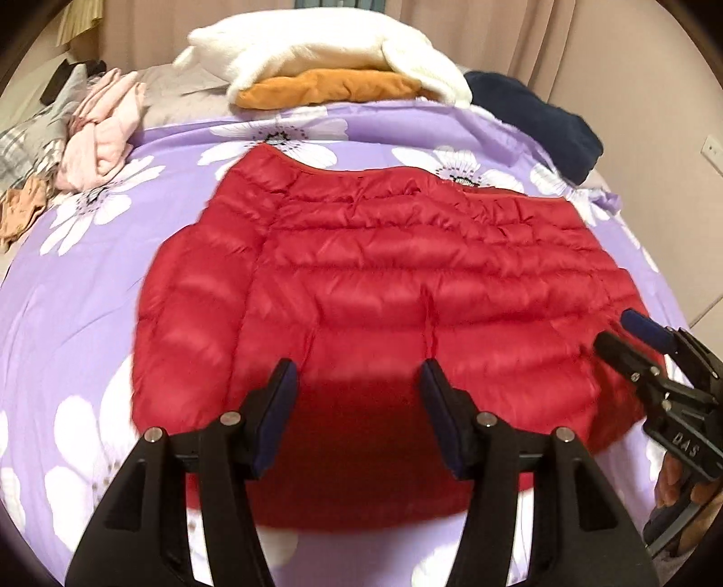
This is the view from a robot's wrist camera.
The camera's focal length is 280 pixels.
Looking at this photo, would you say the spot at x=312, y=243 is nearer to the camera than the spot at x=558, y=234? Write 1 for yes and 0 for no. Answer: 1
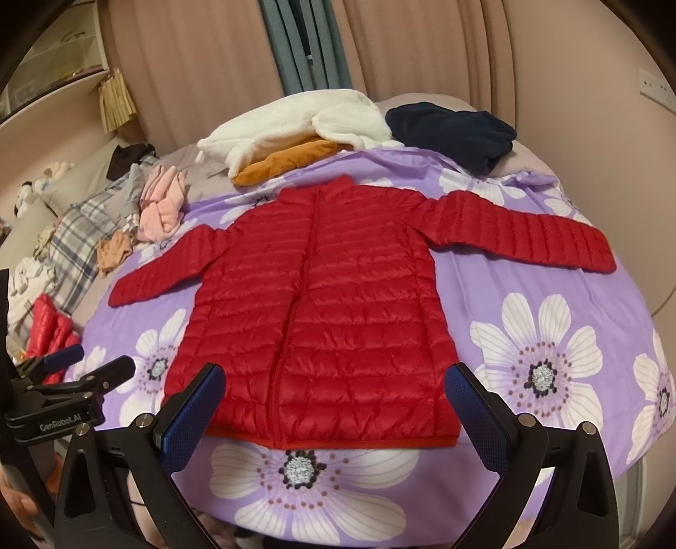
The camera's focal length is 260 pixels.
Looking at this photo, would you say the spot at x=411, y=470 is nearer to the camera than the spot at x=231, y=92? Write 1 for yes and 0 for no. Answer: 1
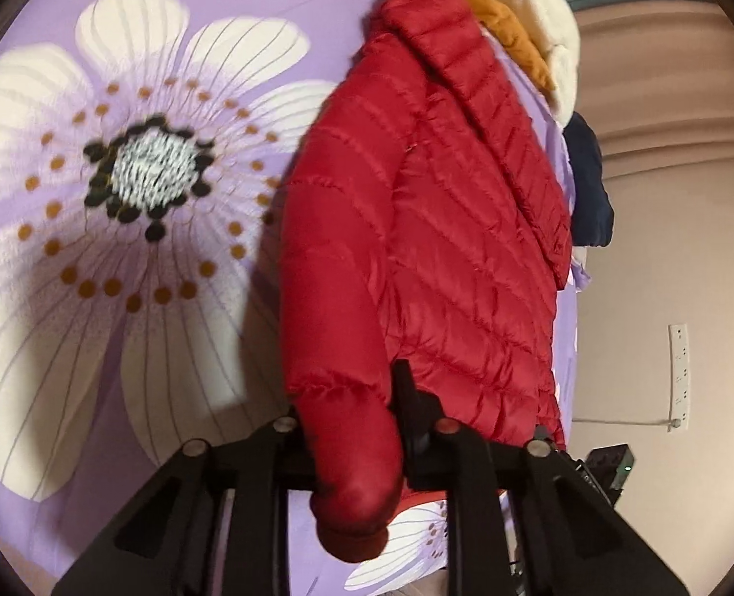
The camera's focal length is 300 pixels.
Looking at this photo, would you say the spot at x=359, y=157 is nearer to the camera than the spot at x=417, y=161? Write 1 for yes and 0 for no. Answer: 1
